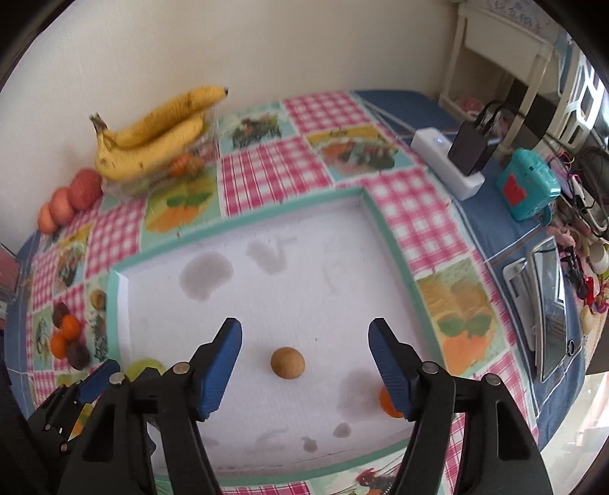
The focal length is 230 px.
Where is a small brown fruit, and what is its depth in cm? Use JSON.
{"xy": [286, 360], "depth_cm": 16.3}
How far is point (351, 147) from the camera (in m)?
0.283
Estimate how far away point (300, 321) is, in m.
0.195
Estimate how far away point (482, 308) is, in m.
0.189
